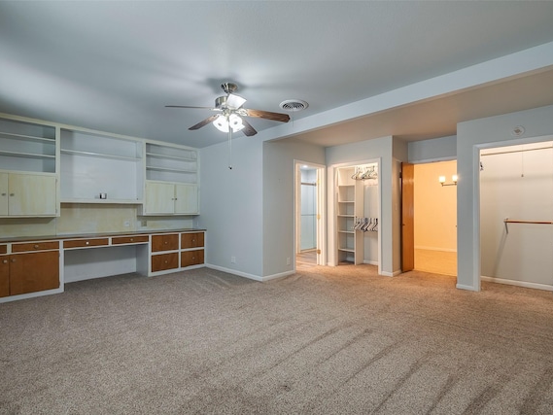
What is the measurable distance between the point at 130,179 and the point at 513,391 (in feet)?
19.0

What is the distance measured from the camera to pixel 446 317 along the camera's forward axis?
3280mm

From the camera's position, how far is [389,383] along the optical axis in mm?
2057

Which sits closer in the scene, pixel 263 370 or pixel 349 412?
pixel 349 412

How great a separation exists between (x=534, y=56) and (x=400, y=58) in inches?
40.0

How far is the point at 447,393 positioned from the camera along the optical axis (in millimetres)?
1955

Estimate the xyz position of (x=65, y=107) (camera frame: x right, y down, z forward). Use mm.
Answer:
(-2650, -1257, 3665)

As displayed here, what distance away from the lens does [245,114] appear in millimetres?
3070

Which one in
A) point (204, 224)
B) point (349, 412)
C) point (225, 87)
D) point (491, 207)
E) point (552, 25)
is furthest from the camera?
point (204, 224)

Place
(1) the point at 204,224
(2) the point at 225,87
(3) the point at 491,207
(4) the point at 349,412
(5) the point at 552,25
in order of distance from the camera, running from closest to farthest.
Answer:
(4) the point at 349,412 < (5) the point at 552,25 < (2) the point at 225,87 < (3) the point at 491,207 < (1) the point at 204,224

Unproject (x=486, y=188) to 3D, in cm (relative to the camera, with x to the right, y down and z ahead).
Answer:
(347, -32, 498)

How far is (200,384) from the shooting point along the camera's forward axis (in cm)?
203

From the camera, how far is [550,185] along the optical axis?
4.43 m

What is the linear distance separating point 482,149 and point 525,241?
1630mm

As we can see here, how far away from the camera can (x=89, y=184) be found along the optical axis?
4998mm

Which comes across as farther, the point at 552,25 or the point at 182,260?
the point at 182,260

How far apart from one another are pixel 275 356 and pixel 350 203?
483 centimetres

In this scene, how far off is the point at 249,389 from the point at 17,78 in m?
3.53

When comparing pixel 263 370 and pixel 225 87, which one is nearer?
pixel 263 370

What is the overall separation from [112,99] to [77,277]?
10.3 feet

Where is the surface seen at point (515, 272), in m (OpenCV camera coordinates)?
(3.69, 1.01, 4.66)

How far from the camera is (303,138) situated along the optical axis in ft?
17.5

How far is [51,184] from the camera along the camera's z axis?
429 cm
